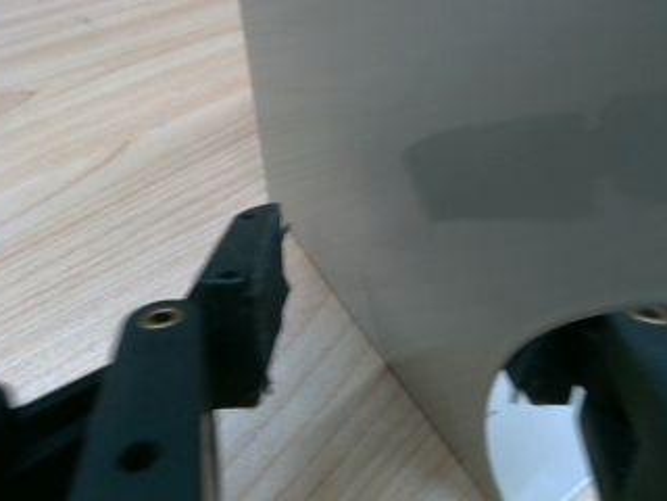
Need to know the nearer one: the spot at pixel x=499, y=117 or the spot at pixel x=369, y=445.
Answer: the spot at pixel x=499, y=117
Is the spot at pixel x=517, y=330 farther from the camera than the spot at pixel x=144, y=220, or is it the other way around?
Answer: the spot at pixel x=144, y=220
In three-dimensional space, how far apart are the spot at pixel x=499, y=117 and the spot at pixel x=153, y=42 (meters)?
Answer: approximately 0.242 meters
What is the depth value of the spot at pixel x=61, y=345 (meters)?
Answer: approximately 0.140 meters
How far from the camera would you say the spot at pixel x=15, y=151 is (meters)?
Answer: approximately 0.191 meters
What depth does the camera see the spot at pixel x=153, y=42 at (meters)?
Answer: approximately 0.248 meters
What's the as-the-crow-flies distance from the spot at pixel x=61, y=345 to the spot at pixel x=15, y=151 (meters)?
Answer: approximately 0.101 meters
